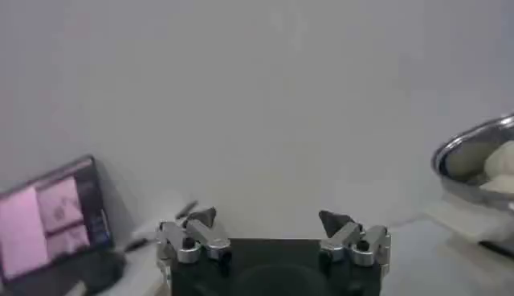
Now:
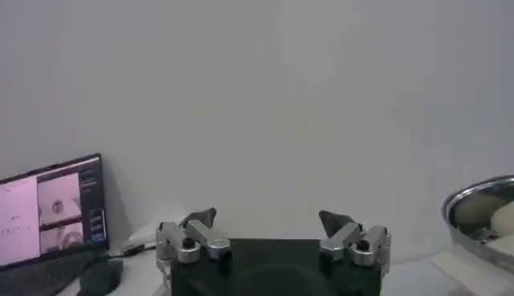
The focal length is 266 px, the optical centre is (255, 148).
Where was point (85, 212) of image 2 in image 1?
[86, 215]
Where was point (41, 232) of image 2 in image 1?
[46, 239]
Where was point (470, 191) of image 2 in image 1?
[460, 139]
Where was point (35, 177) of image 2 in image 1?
[33, 186]
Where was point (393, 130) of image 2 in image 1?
[381, 92]
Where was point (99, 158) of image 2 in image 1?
[92, 160]
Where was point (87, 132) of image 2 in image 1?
[76, 135]
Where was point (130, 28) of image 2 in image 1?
[102, 24]
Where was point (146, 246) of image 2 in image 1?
[148, 239]
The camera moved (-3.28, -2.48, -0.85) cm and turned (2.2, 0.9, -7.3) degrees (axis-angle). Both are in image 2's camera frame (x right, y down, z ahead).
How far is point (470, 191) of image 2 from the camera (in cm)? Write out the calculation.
Match in image 1: (460, 139)
Lens distortion: small
With the camera's turn undone = (460, 139) rotated by (-2.2, -0.9, 7.3) degrees = (453, 175)
Disparity in x = 453 - 470 = -17 px
Pixels from centre = 453 - 255 = 198 px
Depth = (focal length × move right - pixels from centre × move ahead) / disparity = (266 × (-3.28) - 198 × (-0.85)) / (-17) = (-872.48 - (-168.3)) / (-17) = -704.18 / (-17) = 41.4 cm
